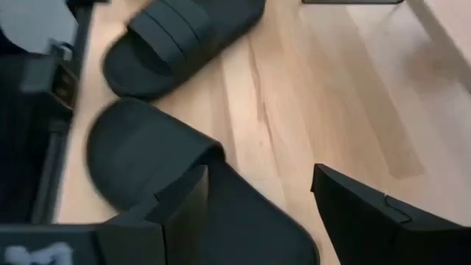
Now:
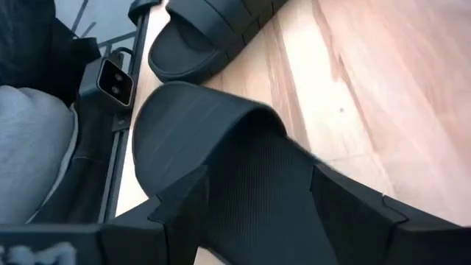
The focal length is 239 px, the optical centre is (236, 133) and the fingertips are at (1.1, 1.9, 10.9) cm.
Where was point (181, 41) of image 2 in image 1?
[136, 58]
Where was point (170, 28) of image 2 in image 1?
[124, 42]
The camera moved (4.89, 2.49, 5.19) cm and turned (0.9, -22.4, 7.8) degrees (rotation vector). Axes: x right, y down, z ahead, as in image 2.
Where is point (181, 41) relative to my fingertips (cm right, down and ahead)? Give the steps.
In image 1: (136, 58)
Lens distortion: small
Corrected for the turn = (136, 58) rotated by (-0.9, 22.4, -7.8) degrees = (227, 75)
Disparity in x = 227 − 181 = 46 px
Pixels from centre = 227 − 236 = -9 px
Depth = (focal length × move right − pixels from centre × move ahead) ÷ disparity = (239 × 4.89 − (-9) × 5.19) ÷ 46 = (1168.71 − (-46.71)) ÷ 46 = 1215.42 ÷ 46 = 26.4 cm
Right of the camera = (x − centre x) × depth ÷ focal length = (181 − 236) × 26.4 ÷ 239 = -6.1 cm
Down from the camera = (y − centre y) × depth ÷ focal length = (41 − 133) × 26.4 ÷ 239 = -10.2 cm
From the fingertips = (right, down, depth) − fingertips = (-6.1, -10.2, 26.4) − (1.1, 1.9, 10.9) = (-7.2, -12.1, 15.5) cm
Would the fingertips close on that exact spot? no
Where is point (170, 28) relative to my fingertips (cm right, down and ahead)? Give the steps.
In image 1: (124, 42)
Lens distortion: small
Corrected for the turn = (124, 42) rotated by (-0.9, 22.4, -7.8) degrees = (215, 64)
Disparity in x = 215 − 170 = 45 px
Pixels from centre = 215 − 236 = -21 px
Depth = (focal length × move right − pixels from centre × move ahead) ÷ disparity = (239 × 4.89 − (-21) × 5.19) ÷ 45 = (1168.71 − (-108.99)) ÷ 45 = 1277.7 ÷ 45 = 28.4 cm
Right of the camera = (x − centre x) × depth ÷ focal length = (170 − 236) × 28.4 ÷ 239 = -7.8 cm
Down from the camera = (y − centre y) × depth ÷ focal length = (28 − 133) × 28.4 ÷ 239 = -12.5 cm
From the fingertips = (right, down, depth) − fingertips = (-7.8, -12.5, 28.4) − (1.1, 1.9, 10.9) = (-8.9, -14.4, 17.5) cm
Would the fingertips close on that exact spot? no
